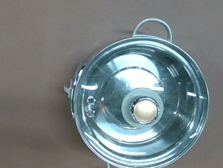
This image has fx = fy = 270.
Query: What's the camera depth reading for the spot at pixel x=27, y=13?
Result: 59.6 centimetres or so.
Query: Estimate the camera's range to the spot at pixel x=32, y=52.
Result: Maybe 60.2 centimetres.
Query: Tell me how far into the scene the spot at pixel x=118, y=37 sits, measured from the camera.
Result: 61.1 centimetres.
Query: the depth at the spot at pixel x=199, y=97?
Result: Somewhere near 52.6 centimetres.
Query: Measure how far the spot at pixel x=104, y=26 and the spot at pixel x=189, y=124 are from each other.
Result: It's about 27.1 centimetres.
